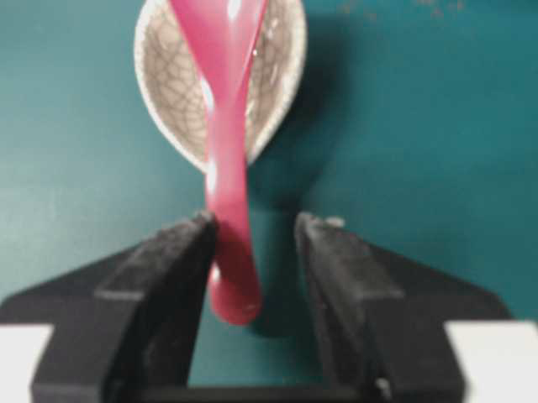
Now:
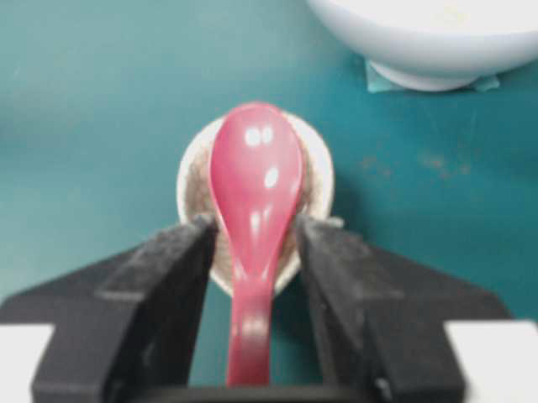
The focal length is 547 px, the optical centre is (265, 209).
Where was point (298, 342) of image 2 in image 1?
[280, 210]
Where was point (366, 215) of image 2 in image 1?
[349, 67]
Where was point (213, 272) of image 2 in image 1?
[181, 147]
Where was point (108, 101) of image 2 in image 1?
out of view
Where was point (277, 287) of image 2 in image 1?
[251, 157]
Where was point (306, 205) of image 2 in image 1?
[279, 63]
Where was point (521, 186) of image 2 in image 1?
[523, 18]
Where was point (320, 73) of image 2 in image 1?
out of view
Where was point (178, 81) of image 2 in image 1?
out of view
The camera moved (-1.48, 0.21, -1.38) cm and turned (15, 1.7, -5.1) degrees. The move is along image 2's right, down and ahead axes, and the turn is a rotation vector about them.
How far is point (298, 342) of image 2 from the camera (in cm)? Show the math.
Match in image 1: (280, 210)
Lens distortion: small
Without the rotation = (280, 210) rotated by (-15, -1.7, 5.1) degrees = (257, 357)
Disparity in x = 257 - 298 = -41 px
Pixels from centre = 257 - 265 = -8 px
Depth = (focal length * move right - pixels from centre * move ahead) / disparity = (547 * (-1.48) - (-8) * (-1.38)) / (-41) = (-809.56 - 11.04) / (-41) = -820.6 / (-41) = 20.0 cm
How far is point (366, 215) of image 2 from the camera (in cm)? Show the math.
Match in image 1: (349, 67)
Lens distortion: small
Without the rotation = (349, 67) rotated by (-15, -1.7, 5.1) degrees = (336, 220)
Disparity in x = 336 - 366 = -30 px
Pixels from centre = 336 - 265 = 71 px
Depth = (focal length * move right - pixels from centre * move ahead) / disparity = (547 * (-1.48) - 71 * (-1.38)) / (-30) = (-809.56 - (-97.98)) / (-30) = -711.58 / (-30) = 23.7 cm
